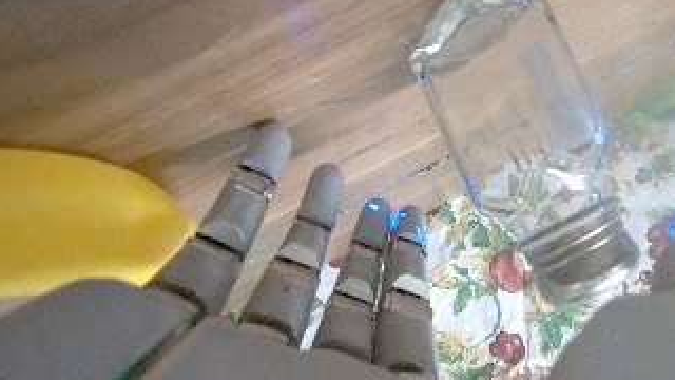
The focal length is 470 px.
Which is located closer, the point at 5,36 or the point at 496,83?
the point at 5,36

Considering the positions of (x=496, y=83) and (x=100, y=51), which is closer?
(x=100, y=51)

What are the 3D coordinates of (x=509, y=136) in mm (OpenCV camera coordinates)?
(55, -16, 145)

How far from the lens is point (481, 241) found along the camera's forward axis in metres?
0.605

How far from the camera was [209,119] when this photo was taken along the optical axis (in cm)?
16.1

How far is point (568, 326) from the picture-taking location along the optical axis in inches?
22.20

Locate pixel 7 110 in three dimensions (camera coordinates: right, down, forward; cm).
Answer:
(-7.3, -1.6, 12.1)

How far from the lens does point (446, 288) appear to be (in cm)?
60.5

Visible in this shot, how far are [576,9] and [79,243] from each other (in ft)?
0.681

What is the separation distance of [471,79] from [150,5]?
92 millimetres

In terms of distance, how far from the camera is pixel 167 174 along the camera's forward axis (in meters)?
0.185

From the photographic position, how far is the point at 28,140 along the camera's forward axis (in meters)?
0.134

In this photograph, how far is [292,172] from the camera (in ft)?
0.789

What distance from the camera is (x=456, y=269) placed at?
606 mm

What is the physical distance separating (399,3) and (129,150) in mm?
92

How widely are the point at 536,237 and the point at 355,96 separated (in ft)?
0.291

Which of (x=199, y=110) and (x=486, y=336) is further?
(x=486, y=336)
